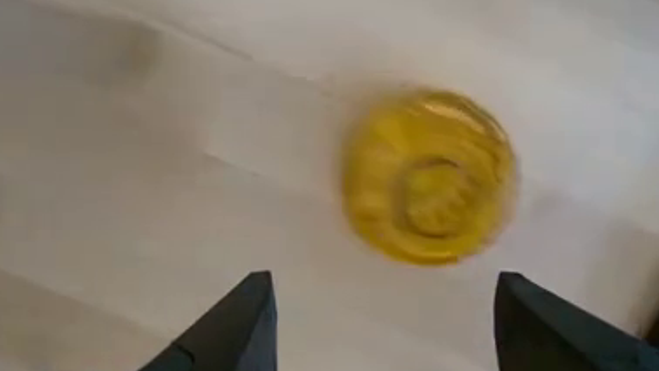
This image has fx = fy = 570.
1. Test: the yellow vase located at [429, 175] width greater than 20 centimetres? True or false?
False.
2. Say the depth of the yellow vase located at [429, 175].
About 25.7 centimetres.
